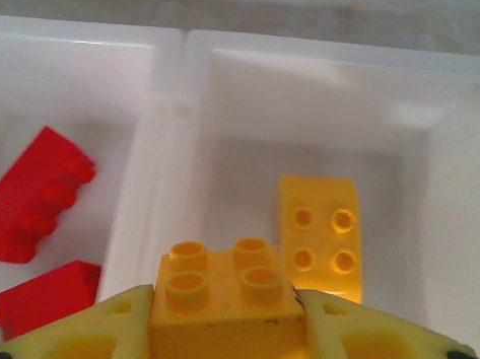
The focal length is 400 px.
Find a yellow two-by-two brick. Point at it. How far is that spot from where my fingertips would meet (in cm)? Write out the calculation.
Where the fingertips would meet: at (223, 311), depth ≈ 9.3 cm
Yellow two-by-two brick: at (220, 280), depth ≈ 9.1 cm
Forward = object depth - fingertip depth = 9.1 - 9.3 = -0.2 cm
Right of the fingertips ≈ -0.1 cm
Down from the fingertips ≈ -0.8 cm
Straight-line distance = √(forward² + right² + down²) = √((-0.2)² + (-0.1)² + (-0.8)²) = 0.8 cm
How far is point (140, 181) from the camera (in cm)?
13.4
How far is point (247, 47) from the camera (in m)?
0.15
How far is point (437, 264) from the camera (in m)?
0.16
